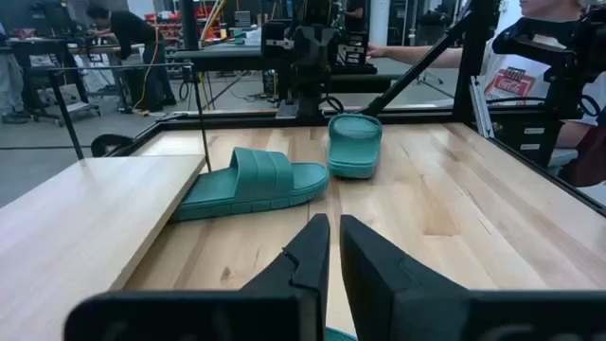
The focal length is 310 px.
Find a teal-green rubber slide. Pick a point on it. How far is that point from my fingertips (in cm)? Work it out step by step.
Where the fingertips would meet: at (334, 227), depth ≈ 11.0 cm
Teal-green rubber slide: at (263, 184), depth ≈ 34.1 cm
Ahead = object depth − fingertip depth = 34.1 − 11.0 = 23.1 cm
Right of the fingertips ≈ -5.7 cm
Down from the fingertips ≈ -0.8 cm
Distance = √(ahead² + right² + down²) = √(23.1² + (-5.7)² + (-0.8)²) = 23.8 cm
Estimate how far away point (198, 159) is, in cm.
37.1
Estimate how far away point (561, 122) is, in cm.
64.0
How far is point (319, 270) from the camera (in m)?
0.066
